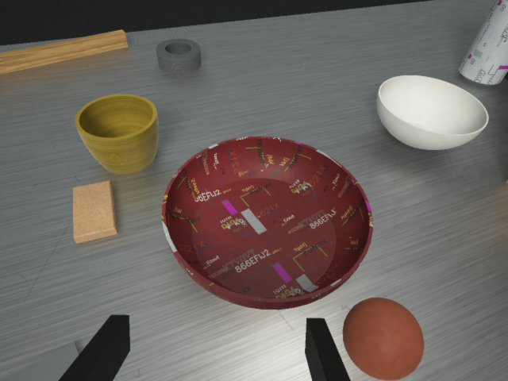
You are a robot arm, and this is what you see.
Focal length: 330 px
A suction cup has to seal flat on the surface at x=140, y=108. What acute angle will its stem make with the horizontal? around 4°
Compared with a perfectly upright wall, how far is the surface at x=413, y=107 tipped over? around 49°
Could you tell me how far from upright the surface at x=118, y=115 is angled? around 8°
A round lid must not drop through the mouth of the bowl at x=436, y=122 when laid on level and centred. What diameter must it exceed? around 0.10 m
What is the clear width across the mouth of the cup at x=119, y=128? around 0.06 m
